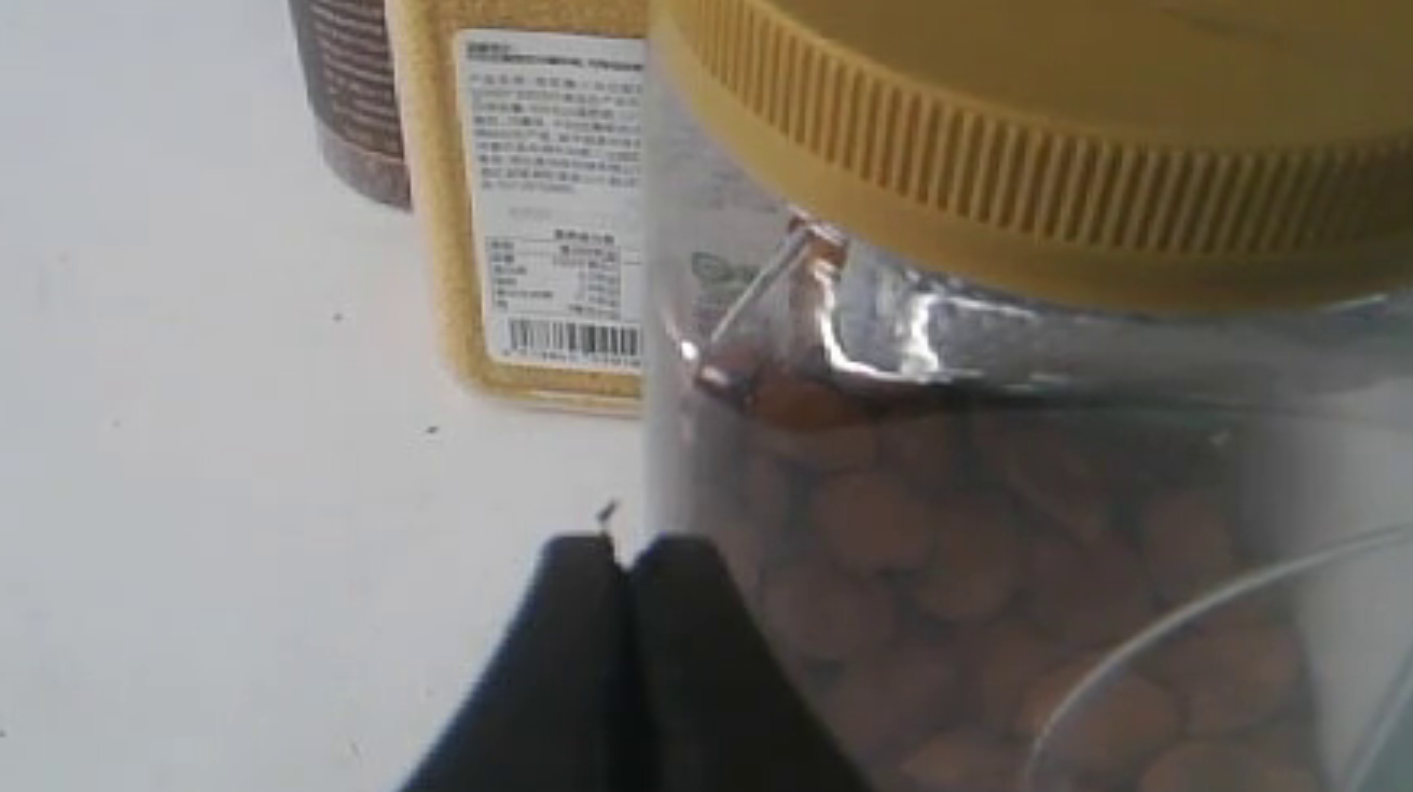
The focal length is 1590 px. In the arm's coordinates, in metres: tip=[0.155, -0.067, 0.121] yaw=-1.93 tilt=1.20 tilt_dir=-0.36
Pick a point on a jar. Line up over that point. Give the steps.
Jar: at (1136, 30)
Spot straight below the gripper: below the picture
Offset right in the picture ≈ 0.042 m
Offset up in the picture ≈ 0.042 m
Picture right, in the arm's axes = (cos(yaw), sin(yaw)) = (cos(-1.93), sin(-1.93)) = (-0.352, -0.936)
Picture up, in the arm's axes = (-sin(yaw), cos(yaw)) = (0.936, -0.352)
Move = offset right · picture right + offset up · picture up = 0.042 · (-0.352, -0.936) + 0.042 · (0.936, -0.352) = (0.025, -0.054) m
Goal = tip + move = (0.155, -0.067) + (0.025, -0.054) = (0.180, -0.121) m
Distance to move = √(0.025² + (-0.054)²) = 0.060 m
Lined up before the move (within 0.02 m)? 0.060 ≥ 0.02, so no
